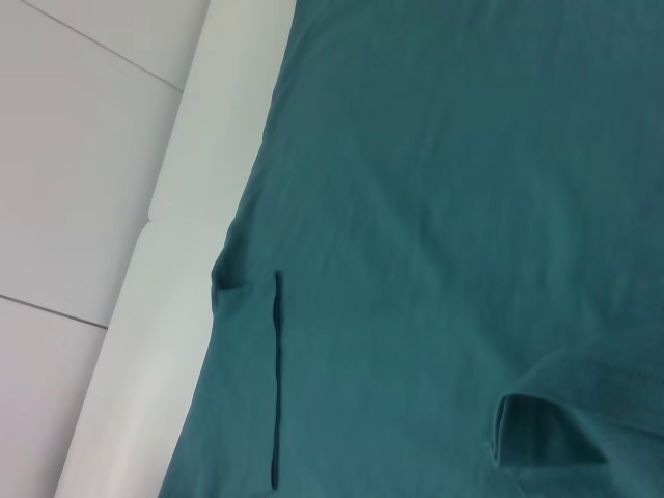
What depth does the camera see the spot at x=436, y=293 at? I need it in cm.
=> 40.7 cm.
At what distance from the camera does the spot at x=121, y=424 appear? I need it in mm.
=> Roughly 715 mm from the viewpoint.
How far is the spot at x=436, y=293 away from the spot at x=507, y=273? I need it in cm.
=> Straight line: 5.4 cm.
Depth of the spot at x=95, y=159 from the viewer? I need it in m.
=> I'd say 0.895 m.
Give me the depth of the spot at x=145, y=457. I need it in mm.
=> Roughly 644 mm from the viewpoint.
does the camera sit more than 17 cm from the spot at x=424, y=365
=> yes
